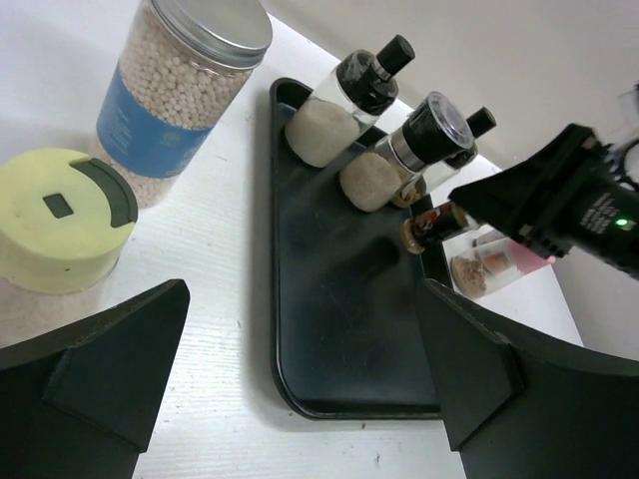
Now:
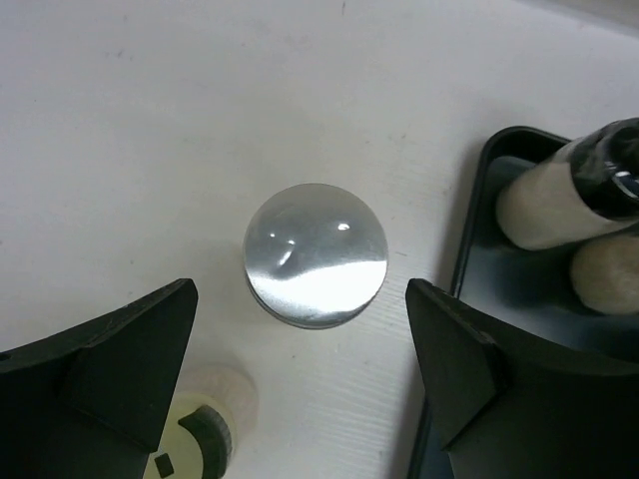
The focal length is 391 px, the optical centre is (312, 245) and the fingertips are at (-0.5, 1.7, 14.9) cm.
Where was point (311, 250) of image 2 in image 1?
out of view
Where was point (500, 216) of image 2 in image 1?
[289, 138]
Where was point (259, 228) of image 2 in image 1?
out of view
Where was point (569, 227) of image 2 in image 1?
[341, 127]
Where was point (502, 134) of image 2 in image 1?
[279, 82]
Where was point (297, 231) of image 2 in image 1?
out of view
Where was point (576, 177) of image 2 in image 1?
[343, 81]
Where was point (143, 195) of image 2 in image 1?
out of view
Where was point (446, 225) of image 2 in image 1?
[253, 142]
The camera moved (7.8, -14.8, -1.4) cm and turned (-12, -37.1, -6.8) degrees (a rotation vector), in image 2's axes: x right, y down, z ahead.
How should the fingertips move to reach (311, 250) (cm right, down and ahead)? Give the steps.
Match in image 1: out of view, so can't triangulate
Depth by eye ≈ 15.3 cm
Right of the camera = (x - centre x) × depth / focal length = (311 - 312) × 15.3 / 391 = 0.0 cm
Down from the camera = (y - centre y) × depth / focal length = (250 - 245) × 15.3 / 391 = 0.2 cm
From the fingertips = (right, down, depth) - fingertips = (0.0, 0.2, 15.3) - (-0.5, 1.7, 14.9) = (0.5, -1.5, 0.4) cm
If I closed now, would that point be between the fingertips? maybe
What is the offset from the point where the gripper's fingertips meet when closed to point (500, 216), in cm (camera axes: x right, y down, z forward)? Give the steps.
Match in image 1: (289, 138)
Lens distortion: small
Without the rotation = (289, 138) rotated by (12, 37.1, 6.8) degrees = (612, 19)
Shift in y = 19 - 216 = -197 px
Pixels from centre = 19 - 245 = -226 px
Depth = (focal length × move down - pixels from centre × move ahead) / shift = (391 × (-14.8) - (-226) × (-1.4)) / (-197) = (-5786.8 - 316.4) / (-197) = -6103.2 / (-197) = 31.0 cm
Right of the camera ≈ 15.1 cm
Down from the camera ≈ -2.3 cm
From the fingertips = (right, down, depth) - fingertips = (15.1, -2.3, 31.0) - (-0.5, 1.7, 14.9) = (15.6, -4.0, 16.1) cm
If I closed now, would that point be between the fingertips? no
